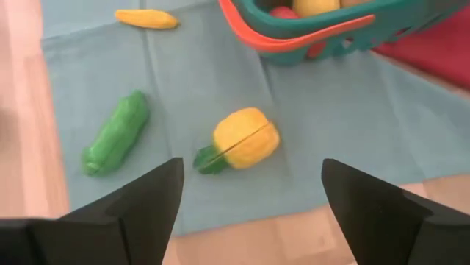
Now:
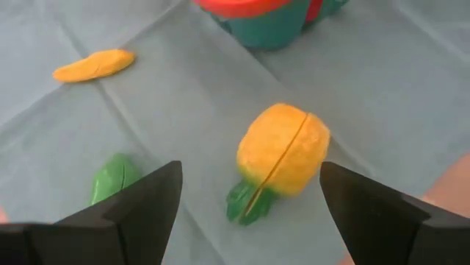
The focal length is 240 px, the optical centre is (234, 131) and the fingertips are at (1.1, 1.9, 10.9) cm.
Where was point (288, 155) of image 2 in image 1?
[243, 144]
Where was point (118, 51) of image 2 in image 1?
[167, 15]
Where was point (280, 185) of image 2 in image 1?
[232, 160]
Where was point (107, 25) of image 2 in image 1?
out of view
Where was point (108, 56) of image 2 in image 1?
[159, 16]
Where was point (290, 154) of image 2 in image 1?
[244, 144]
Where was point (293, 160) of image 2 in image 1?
[244, 148]
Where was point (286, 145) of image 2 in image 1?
[244, 137]
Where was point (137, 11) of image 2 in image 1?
out of view
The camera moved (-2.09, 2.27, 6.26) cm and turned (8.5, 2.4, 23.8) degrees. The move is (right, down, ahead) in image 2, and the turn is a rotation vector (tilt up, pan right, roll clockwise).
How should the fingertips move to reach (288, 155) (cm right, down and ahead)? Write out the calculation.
Same point in image 1: (243, 144)
Lens distortion: small
Without the rotation = (243, 144) rotated by (-8.5, -2.4, -23.8) degrees = (245, 176)
Shift in x = 245 - 288 = -43 px
Pixels from centre = 245 - 234 = 11 px
Depth = (focal length * move right - pixels from centre * move ahead) / shift = (240 * (-2.09) - 11 * 6.26) / (-43) = (-501.6 - 68.86) / (-43) = -570.46 / (-43) = 13.3 cm
Right of the camera = (x - centre x) * depth / focal length = (288 - 234) * 13.3 / 240 = 3.0 cm
Down from the camera = (y - centre y) * depth / focal length = (155 - 131) * 13.3 / 240 = 1.3 cm
From the fingertips = (right, down, depth) - fingertips = (3.0, 1.3, 13.3) - (1.1, 1.9, 10.9) = (1.9, -0.6, 2.4) cm
If I closed now, would that point be between the fingertips? no
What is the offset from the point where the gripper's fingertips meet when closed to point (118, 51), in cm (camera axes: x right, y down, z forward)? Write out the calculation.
Same point in image 1: (167, 15)
Lens distortion: small
Without the rotation = (167, 15) rotated by (-8.5, -2.4, -23.8) degrees = (127, 91)
Shift in y = 91 - 51 = 40 px
Pixels from centre = 91 - 131 = -40 px
Depth = (focal length * move down - pixels from centre * move ahead) / shift = (240 * 2.27 - (-40) * 6.26) / 40 = (544.8 - (-250.4)) / 40 = 795.2 / 40 = 19.9 cm
Right of the camera = (x - centre x) * depth / focal length = (118 - 234) * 19.9 / 240 = -9.6 cm
Down from the camera = (y - centre y) * depth / focal length = (51 - 131) * 19.9 / 240 = -6.6 cm
From the fingertips = (right, down, depth) - fingertips = (-9.6, -6.6, 19.9) - (1.1, 1.9, 10.9) = (-10.7, -8.5, 9.0) cm
If I closed now, would that point be between the fingertips? no
